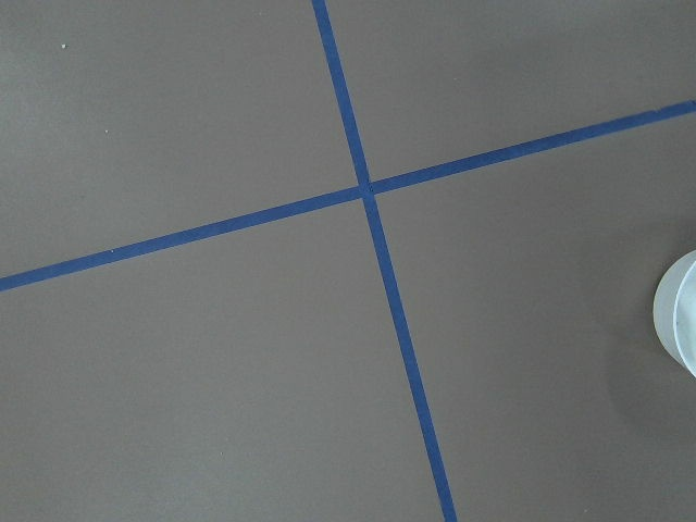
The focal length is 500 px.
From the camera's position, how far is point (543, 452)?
404 mm

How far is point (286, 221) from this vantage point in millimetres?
400

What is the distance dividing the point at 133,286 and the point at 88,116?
0.139m

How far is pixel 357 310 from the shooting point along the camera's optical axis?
0.402 meters

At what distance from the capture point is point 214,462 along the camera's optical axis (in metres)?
0.407

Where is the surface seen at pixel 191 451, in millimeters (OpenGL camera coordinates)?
(-126, -152, -407)

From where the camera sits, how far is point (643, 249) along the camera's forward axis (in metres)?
0.397

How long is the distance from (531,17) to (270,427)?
0.383m

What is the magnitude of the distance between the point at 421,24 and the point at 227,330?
0.284m

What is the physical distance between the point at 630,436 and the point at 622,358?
6.4cm

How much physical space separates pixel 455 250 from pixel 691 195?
0.624 ft

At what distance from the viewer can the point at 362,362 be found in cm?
40.3

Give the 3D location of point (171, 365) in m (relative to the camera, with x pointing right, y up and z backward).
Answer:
(-0.142, -0.082, -0.405)

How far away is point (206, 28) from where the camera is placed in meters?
0.395

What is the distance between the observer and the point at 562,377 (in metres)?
0.402

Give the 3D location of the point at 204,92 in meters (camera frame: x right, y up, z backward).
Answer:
(-0.112, 0.134, -0.397)

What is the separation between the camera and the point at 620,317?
0.399 m

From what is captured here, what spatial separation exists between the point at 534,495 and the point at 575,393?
0.089m
